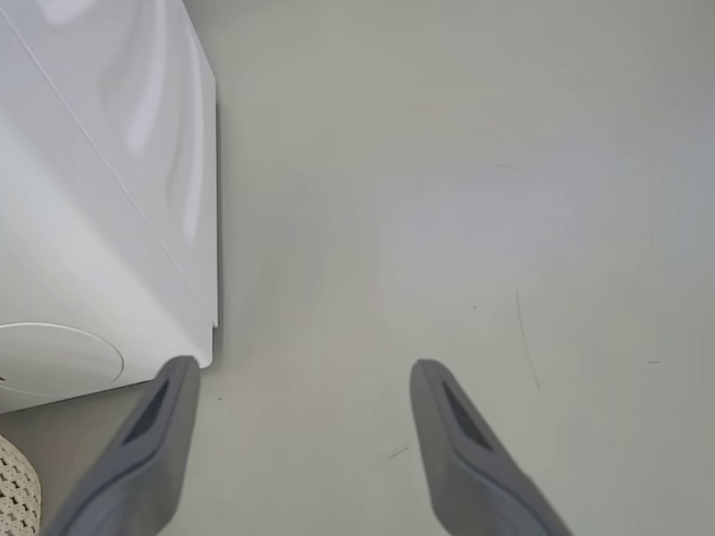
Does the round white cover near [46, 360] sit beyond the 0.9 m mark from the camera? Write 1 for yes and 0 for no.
0
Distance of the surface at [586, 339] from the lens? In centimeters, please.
Roughly 36 cm from the viewpoint.
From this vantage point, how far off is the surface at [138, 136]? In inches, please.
Around 14 in.
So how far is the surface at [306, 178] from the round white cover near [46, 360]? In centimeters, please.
~28 cm
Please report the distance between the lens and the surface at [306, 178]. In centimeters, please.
It's 52 cm away.
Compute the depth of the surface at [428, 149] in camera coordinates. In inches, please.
20 in from the camera.
